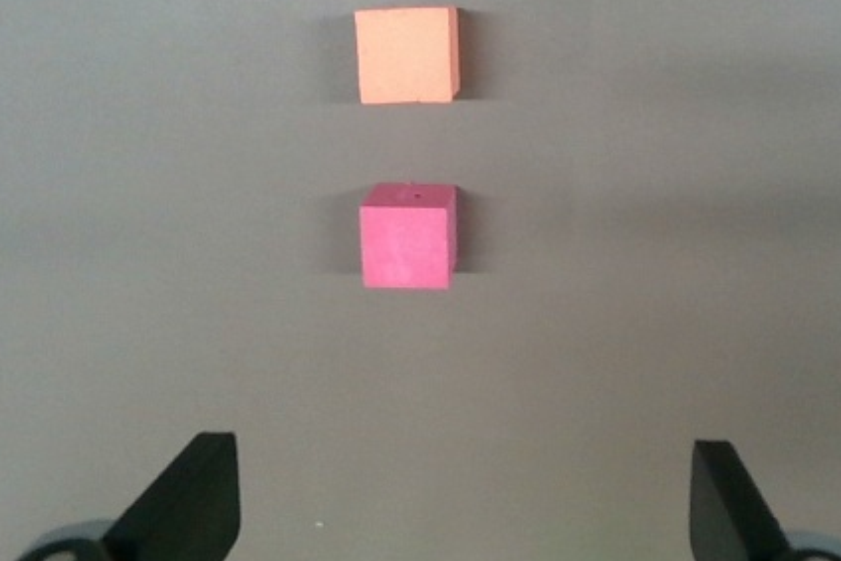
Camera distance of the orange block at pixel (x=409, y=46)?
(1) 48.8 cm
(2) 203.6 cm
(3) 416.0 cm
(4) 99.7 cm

1

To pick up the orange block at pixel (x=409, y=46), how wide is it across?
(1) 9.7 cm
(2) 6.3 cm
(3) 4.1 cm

2

